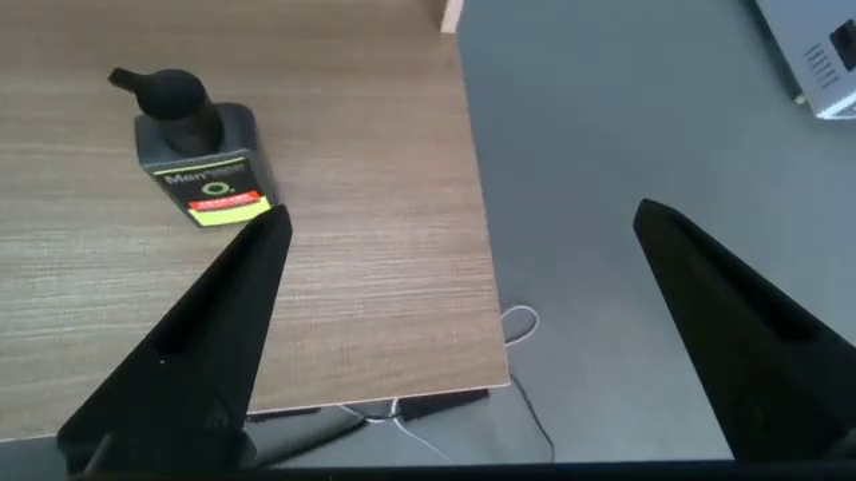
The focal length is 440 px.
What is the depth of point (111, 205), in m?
0.30
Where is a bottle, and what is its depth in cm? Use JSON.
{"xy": [203, 162], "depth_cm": 24.8}
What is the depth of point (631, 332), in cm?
113.5
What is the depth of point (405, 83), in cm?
37.6
